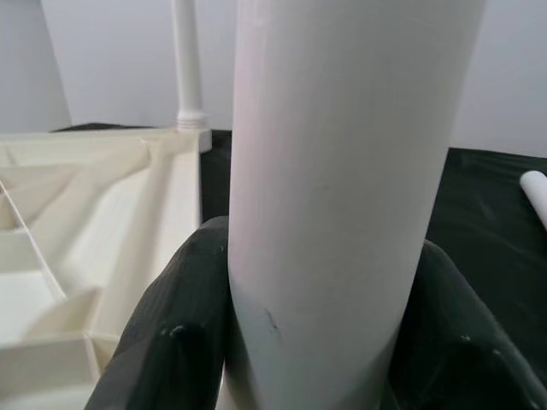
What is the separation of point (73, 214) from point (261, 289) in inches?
12.61

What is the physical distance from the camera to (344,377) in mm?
61

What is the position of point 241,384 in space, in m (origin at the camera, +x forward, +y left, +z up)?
(0.066, 0.006, -0.036)

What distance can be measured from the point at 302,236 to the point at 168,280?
0.086 ft

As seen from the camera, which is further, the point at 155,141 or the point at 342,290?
the point at 155,141

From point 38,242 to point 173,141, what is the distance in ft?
1.049

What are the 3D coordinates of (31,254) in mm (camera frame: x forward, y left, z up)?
(252, 175, -41)

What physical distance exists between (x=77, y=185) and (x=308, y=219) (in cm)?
38.4

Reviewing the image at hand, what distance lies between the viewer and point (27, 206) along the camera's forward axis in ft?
1.047

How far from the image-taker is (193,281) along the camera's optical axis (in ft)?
0.199

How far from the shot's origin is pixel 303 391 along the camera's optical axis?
6.1 cm

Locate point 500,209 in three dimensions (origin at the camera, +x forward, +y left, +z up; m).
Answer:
(0.404, -0.270, -0.013)

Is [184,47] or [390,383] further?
[184,47]

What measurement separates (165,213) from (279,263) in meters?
0.289

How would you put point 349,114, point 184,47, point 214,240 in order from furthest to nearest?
point 184,47, point 214,240, point 349,114

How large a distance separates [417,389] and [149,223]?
11.32 inches

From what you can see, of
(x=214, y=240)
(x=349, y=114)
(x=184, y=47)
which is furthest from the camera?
(x=184, y=47)

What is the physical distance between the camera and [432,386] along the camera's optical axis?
0.057 m

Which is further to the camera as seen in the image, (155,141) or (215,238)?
(155,141)

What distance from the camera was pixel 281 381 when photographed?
0.201 feet

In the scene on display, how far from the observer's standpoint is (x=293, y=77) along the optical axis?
0.169 feet

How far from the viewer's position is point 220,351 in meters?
0.062

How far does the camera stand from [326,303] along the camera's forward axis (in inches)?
2.19
